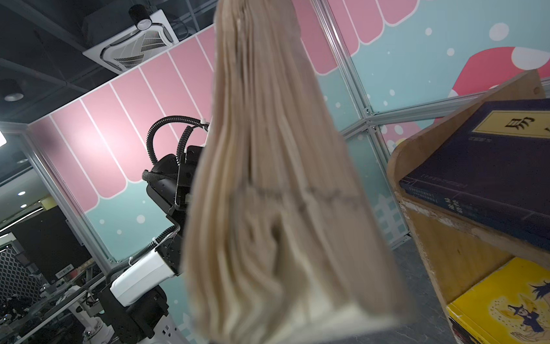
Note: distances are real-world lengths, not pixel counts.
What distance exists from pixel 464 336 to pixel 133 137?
0.852 m

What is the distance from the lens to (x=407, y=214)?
28.9cm

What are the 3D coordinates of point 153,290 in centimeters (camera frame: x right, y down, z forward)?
(-25.1, 22.7, 43.2)

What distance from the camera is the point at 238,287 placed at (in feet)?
0.217

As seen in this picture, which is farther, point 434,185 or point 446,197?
point 434,185

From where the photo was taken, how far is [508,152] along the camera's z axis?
0.213 meters

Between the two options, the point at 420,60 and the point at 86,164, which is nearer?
the point at 420,60

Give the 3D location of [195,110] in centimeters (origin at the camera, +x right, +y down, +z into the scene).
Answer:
(-27.1, -19.5, 70.7)

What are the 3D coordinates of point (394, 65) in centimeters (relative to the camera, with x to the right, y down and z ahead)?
(32.6, -27.8, 63.3)

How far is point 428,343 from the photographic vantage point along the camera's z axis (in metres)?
0.537

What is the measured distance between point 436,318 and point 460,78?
0.524 m

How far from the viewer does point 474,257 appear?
30.9cm

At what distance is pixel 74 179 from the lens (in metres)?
0.655

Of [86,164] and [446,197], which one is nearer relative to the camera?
[446,197]

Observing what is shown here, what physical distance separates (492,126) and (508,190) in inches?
3.74

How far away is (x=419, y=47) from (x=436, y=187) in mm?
470

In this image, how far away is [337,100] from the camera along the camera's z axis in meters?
0.801

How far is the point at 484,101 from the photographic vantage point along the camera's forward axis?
27.6 cm

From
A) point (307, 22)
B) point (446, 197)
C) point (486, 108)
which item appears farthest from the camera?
point (307, 22)

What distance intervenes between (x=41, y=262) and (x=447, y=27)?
1.326m

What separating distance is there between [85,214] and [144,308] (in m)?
0.468

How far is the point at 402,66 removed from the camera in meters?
0.612

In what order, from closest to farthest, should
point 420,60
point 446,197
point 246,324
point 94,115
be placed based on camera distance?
1. point 246,324
2. point 446,197
3. point 420,60
4. point 94,115
